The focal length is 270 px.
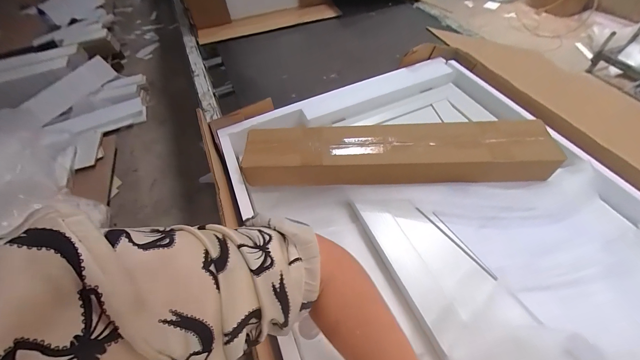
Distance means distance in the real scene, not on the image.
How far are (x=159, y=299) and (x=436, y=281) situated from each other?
0.389 m

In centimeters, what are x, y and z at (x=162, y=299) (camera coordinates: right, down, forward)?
(-9.3, 7.1, 16.0)

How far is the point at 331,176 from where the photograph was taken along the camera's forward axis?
49.9cm

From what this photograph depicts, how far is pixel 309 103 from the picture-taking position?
2.100 feet

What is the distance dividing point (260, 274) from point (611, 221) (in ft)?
1.827

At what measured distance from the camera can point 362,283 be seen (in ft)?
0.914

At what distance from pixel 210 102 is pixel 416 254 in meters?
0.793

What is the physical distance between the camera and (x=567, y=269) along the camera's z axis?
404 mm

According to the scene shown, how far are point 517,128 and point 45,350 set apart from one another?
0.625 meters

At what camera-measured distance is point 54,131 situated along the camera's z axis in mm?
1859

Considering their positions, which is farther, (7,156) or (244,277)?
(7,156)

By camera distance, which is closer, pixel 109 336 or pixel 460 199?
pixel 109 336

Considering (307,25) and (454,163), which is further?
(307,25)

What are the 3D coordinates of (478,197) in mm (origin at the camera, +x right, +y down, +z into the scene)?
(276, 31, 471)

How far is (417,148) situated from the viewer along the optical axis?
0.488 m

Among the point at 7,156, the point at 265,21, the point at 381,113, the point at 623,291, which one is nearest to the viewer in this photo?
the point at 623,291

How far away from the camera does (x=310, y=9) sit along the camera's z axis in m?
1.228

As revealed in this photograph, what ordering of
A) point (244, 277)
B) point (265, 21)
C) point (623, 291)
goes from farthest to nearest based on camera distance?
point (265, 21)
point (623, 291)
point (244, 277)

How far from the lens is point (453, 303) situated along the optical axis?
15.44 inches

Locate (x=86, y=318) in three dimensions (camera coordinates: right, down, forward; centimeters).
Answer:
(-11.5, 6.8, 13.3)

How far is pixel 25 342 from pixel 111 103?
2674 millimetres

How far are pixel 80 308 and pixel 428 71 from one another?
2.478 feet

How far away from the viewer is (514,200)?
466 millimetres
